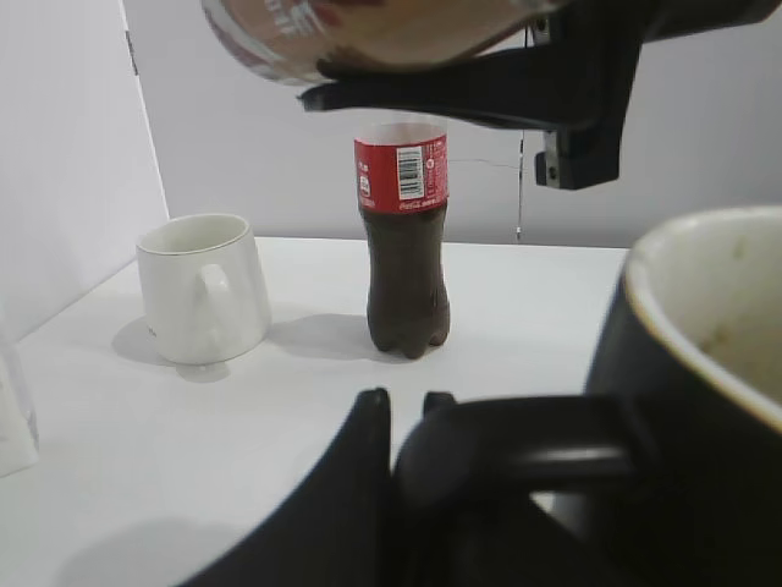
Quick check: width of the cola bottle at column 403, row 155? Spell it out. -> five centimetres
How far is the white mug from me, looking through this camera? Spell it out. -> forty-one centimetres
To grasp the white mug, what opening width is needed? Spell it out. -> eight centimetres
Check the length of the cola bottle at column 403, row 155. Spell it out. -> sixteen centimetres
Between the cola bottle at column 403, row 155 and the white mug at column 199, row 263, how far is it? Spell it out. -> sixteen centimetres
